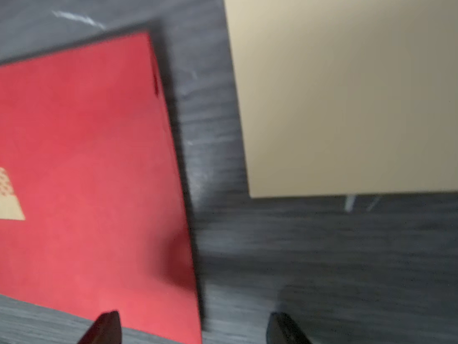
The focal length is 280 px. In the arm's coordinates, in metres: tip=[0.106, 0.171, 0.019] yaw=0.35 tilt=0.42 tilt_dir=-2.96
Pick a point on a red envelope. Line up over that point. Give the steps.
Red envelope: at (39, 143)
Spot straight below the gripper: (218, 295)
Error right in the picture ~ -0.074 m
Error up in the picture ~ 0.047 m
Picture right, in the arm's axes = (cos(yaw), sin(yaw)) = (cos(0.35), sin(0.35)) = (0.939, 0.343)
Picture up, in the arm's axes = (-sin(yaw), cos(yaw)) = (-0.343, 0.939)
Move = error right * picture right + error up * picture up = -0.074 * (0.939, 0.343) + 0.047 * (-0.343, 0.939) = (-0.086, 0.019) m
New position = tip + move = (0.106, 0.171) + (-0.086, 0.019) = (0.020, 0.190) m
Length of the move = sqrt((-0.086)**2 + 0.019**2) = 0.088 m
Lined up before the move (within 0.02 m)? 0.088 >= 0.02, so no
